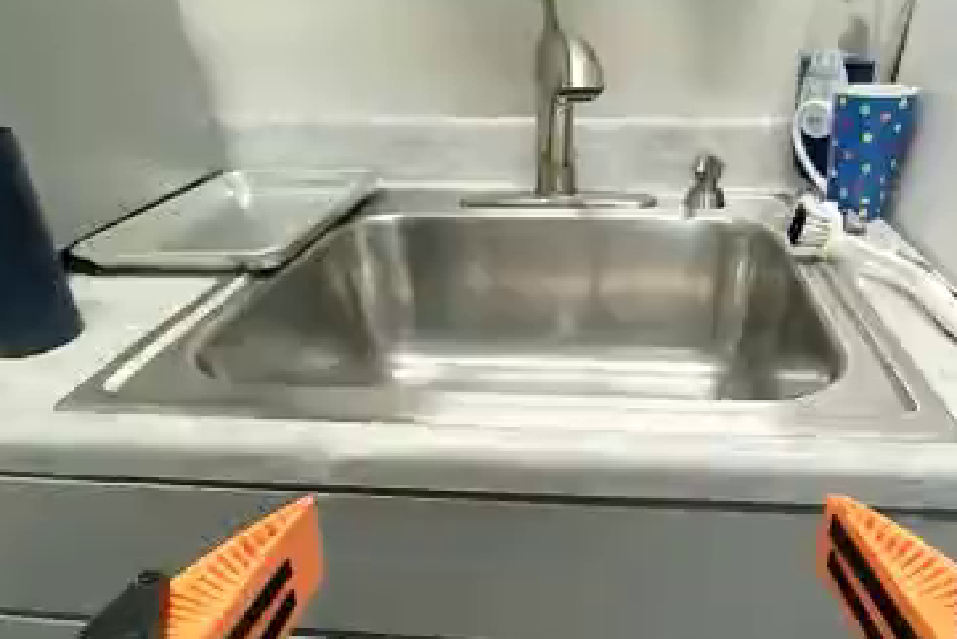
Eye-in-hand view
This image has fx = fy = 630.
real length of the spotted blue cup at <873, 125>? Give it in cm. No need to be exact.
I'd guess 14 cm.
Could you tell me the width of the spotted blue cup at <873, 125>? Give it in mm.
Around 76 mm across.
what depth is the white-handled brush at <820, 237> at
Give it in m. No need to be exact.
Somewhere near 0.63 m.
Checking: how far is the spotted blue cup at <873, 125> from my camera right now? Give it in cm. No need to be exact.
The camera is 69 cm from the spotted blue cup at <873, 125>.
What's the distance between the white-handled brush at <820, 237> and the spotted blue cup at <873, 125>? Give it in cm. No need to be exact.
Around 17 cm.
